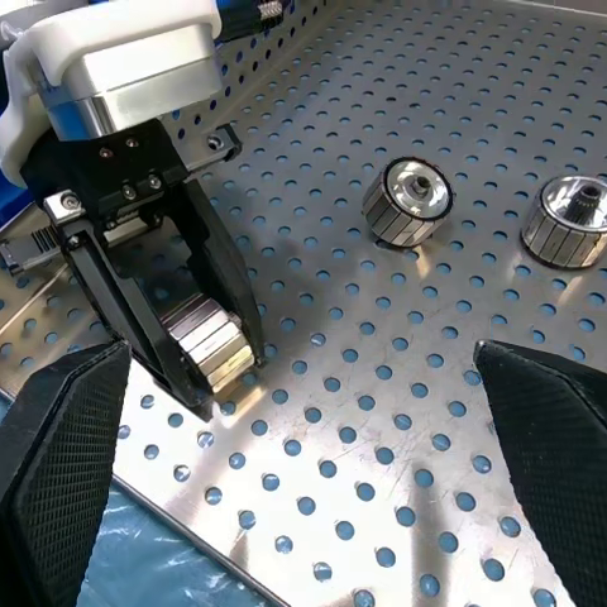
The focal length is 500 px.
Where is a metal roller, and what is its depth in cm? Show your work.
Location: (577, 215)
Edges: (545, 262), (600, 180)
Apparent span = √((600 - 545)² + (262 - 180)²) = 99 px
Physical span ≈ 4.1 cm
Distance from the camera = focal length · physical span / apparent span = 500 · 4.1 / 99 = 20.7 cm
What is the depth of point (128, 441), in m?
0.189
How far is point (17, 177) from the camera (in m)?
0.179
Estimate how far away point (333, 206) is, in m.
0.254
